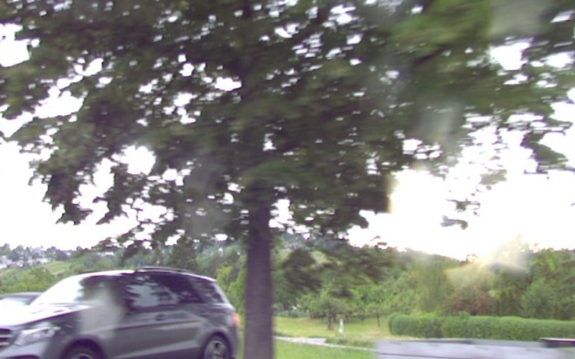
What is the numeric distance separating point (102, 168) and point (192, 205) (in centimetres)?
139

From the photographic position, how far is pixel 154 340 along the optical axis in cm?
911

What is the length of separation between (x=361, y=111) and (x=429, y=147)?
45.5 inches

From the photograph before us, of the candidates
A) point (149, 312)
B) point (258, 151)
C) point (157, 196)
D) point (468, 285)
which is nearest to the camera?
point (258, 151)

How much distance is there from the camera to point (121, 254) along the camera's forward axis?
9.82m

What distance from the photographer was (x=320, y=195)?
682cm

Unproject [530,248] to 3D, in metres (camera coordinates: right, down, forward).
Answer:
(17.87, 5.25, 55.87)

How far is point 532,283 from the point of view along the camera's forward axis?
58.3m

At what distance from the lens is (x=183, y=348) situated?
9595 millimetres

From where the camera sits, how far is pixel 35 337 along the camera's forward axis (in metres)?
7.50

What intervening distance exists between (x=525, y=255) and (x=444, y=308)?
8.90 metres

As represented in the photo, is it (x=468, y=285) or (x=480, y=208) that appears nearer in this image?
(x=480, y=208)

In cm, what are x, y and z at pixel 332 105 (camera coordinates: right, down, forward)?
(40, -66, 685)

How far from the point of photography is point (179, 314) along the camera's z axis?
31.6 feet

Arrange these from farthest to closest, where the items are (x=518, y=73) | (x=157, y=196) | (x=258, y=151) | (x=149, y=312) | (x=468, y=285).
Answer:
(x=468, y=285) > (x=157, y=196) > (x=149, y=312) > (x=258, y=151) > (x=518, y=73)

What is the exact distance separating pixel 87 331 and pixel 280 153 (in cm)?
326

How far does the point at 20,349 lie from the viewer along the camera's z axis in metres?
7.38

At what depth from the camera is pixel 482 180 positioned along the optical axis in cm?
1105

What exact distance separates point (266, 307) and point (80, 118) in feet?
9.91

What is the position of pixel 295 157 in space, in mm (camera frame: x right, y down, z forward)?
(53, -189, 6687)

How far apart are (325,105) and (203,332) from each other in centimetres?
469

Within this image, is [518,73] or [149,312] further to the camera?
[149,312]

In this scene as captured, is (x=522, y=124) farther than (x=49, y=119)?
Yes
